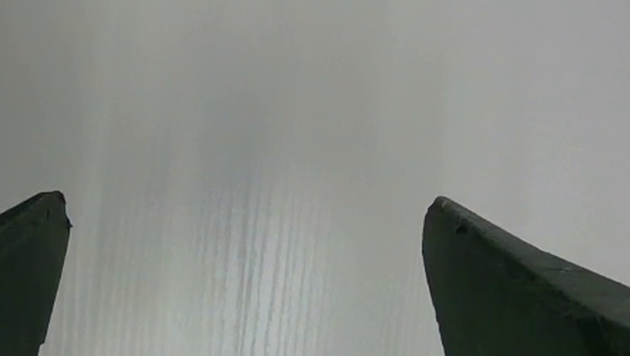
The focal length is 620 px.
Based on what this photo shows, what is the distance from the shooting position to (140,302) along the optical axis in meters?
0.25

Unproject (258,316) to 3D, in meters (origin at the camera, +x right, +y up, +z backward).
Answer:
(-0.026, -0.062, -0.278)

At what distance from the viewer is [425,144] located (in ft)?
1.05

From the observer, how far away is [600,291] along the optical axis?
0.316 feet

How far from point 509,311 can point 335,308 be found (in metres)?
0.20

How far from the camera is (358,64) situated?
304 millimetres

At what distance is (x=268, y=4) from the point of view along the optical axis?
28.2cm

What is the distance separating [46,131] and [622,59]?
1.088ft

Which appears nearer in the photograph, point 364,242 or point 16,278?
point 16,278

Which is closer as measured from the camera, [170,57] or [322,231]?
[170,57]

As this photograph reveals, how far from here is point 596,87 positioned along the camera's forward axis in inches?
14.84

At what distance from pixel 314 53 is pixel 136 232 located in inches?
4.64

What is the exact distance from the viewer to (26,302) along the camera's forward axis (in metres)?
0.12

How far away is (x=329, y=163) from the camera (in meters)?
0.30

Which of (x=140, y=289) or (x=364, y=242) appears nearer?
(x=140, y=289)

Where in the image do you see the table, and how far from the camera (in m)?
(265,6), 0.281 m

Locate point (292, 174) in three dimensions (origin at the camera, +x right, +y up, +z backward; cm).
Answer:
(-1.1, 0.2, -28.7)

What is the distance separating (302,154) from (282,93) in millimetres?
30
